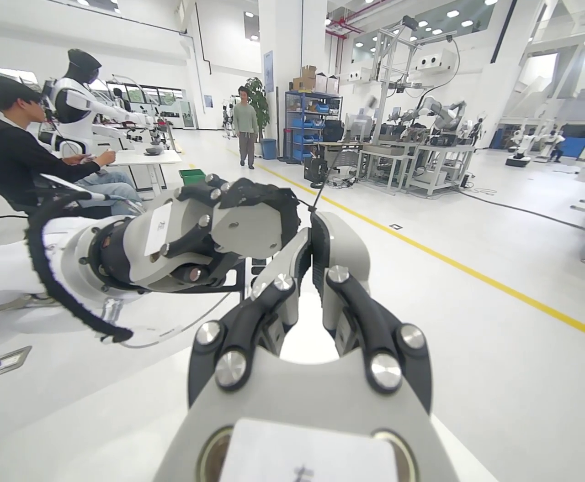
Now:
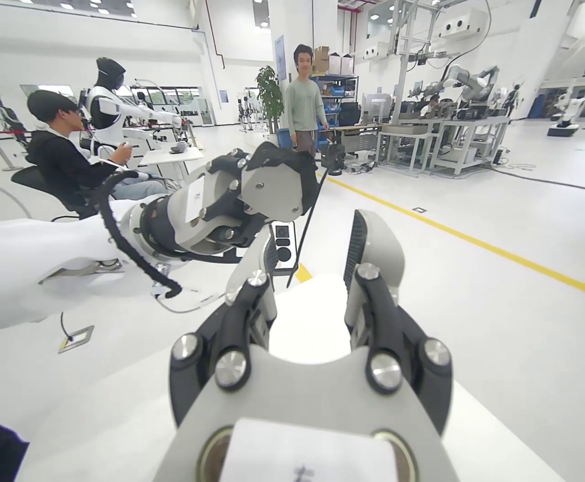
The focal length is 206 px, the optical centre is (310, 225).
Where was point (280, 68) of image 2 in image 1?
[268, 80]
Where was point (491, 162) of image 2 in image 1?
[458, 185]
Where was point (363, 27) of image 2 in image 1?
[348, 52]
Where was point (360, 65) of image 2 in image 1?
[344, 86]
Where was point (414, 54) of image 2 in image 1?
[394, 82]
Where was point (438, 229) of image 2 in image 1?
[413, 246]
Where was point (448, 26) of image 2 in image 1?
[423, 61]
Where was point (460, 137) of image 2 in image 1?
[432, 160]
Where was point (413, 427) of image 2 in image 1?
on the gripper
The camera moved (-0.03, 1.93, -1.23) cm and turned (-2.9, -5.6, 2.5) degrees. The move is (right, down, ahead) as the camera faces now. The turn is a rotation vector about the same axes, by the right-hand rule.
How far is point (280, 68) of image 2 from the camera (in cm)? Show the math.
In image 1: (268, 80)
Lens distortion: small
Without the rotation = (268, 80) rotated by (2.9, 5.6, -2.5) degrees = (281, 68)
Shift in x = 281 - 280 = 1 px, too small to triangulate
Estimated depth: about 447.7 cm
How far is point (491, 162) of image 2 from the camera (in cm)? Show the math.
In image 1: (458, 185)
Lens distortion: small
Without the rotation = (458, 185) rotated by (2.9, 5.6, -2.5) degrees = (491, 163)
Shift in y = 163 - 162 = 1 px, too small to triangulate
Estimated depth: about 358.0 cm
